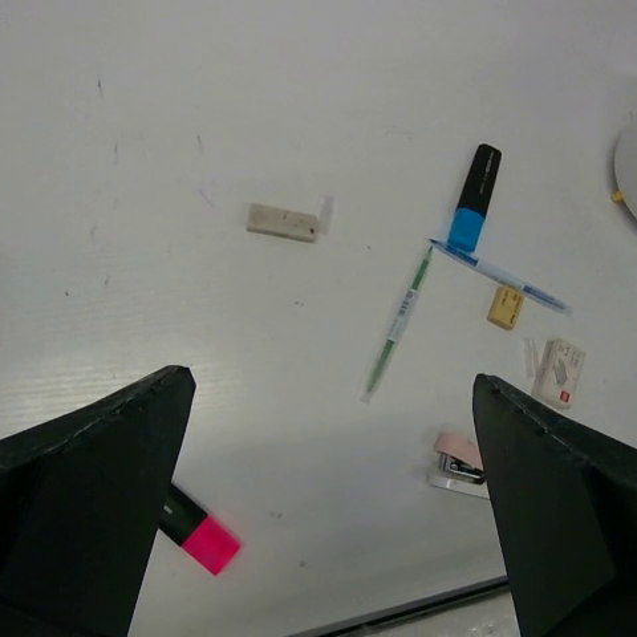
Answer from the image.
- How far do I need to slide sideways to line up with the blue-ended marker? Use a full sentence.
- The horizontal offset in the image from the tool tip to the blue-ended marker is 0.111 metres right.
- Lateral offset direction of the whitish block relative to the TCP: left or right? Use a full sentence.
- The whitish block lies to the gripper's right.
- Tell me which is closer to the gripper: the pink-ended highlighter or the thin bluish pen located at x=503, y=272. Use a full sentence.
- Of the pink-ended highlighter and the thin bluish pen located at x=503, y=272, the fingers are closer to the pink-ended highlighter.
- Does the greenish pen located at x=400, y=319 lie on the left-hand or right-hand side of the gripper? Use a full sentence.
- The greenish pen located at x=400, y=319 is positioned to the gripper's right.
- To center the gripper on the small whitish eraser, go left or right? Use a full sentence.
- To bring the tool in line with the small whitish eraser, nudge it left.
